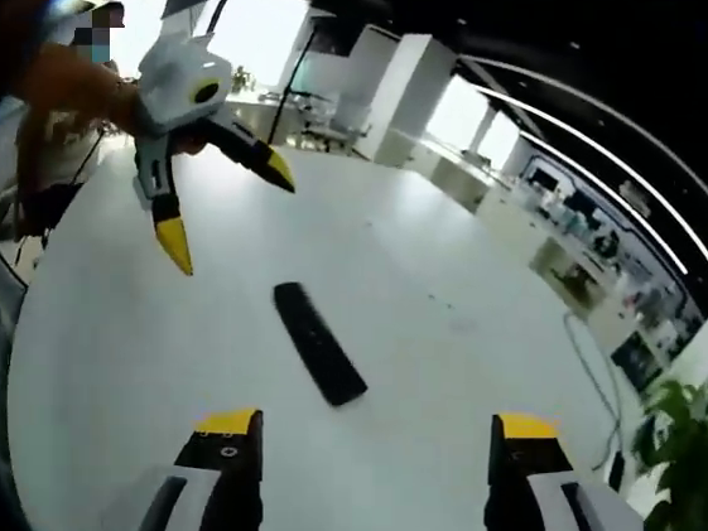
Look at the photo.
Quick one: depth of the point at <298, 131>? 8.7ft
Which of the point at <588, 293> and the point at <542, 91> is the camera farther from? The point at <542, 91>
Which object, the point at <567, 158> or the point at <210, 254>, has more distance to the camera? The point at <567, 158>
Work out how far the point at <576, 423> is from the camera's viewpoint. 0.9ft
